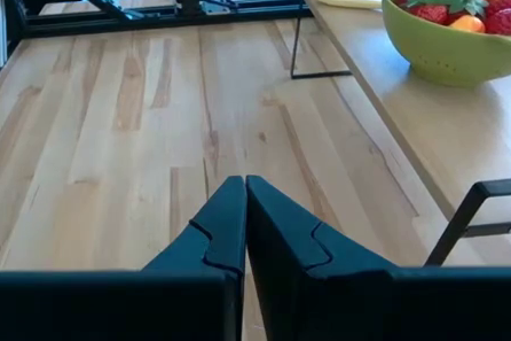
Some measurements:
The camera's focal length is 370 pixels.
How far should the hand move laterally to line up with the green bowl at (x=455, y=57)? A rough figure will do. Right 0.18 m
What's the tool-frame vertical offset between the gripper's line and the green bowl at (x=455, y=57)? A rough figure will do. Up 0.01 m
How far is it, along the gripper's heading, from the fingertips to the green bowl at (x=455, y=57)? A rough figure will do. Roughly 0.20 m
